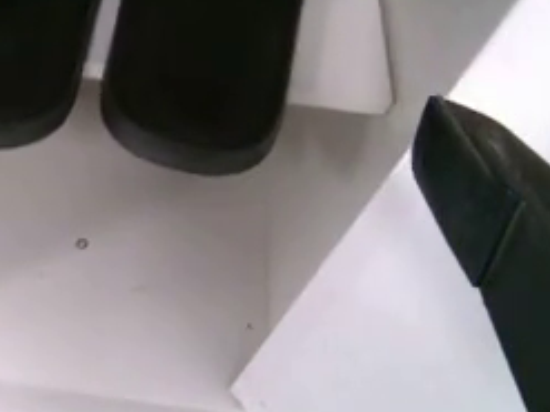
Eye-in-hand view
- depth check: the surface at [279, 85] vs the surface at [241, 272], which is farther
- The surface at [241, 272] is the farther one.
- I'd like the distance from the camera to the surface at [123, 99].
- Around 11.4in.
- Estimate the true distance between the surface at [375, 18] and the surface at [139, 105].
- Somewhere around 5.2in.
